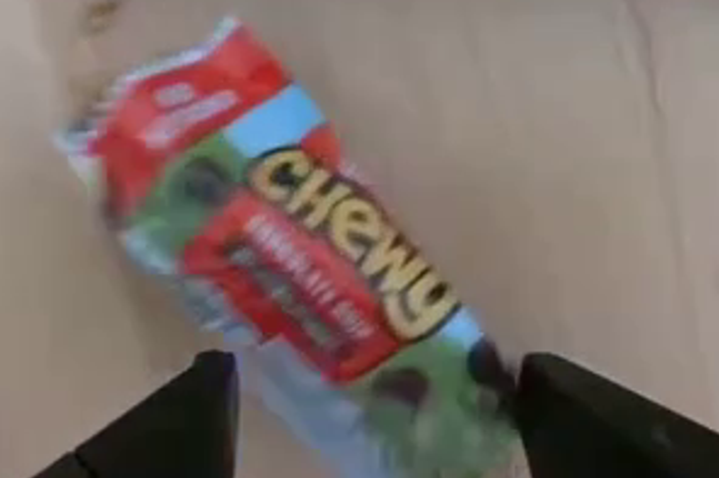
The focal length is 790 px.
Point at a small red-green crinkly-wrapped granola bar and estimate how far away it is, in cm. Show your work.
Pixel: (314, 294)
Edges: (295, 428), (460, 305)
Size in the image = √((460 - 295)² + (428 - 305)²) = 206 px
Actual size ≈ 3.1 cm
Depth = focal length · actual size / size in the image = 790 · 3.1 / 206 = 11.9 cm
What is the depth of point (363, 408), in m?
0.11
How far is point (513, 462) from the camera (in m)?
0.11
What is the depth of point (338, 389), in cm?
11.2
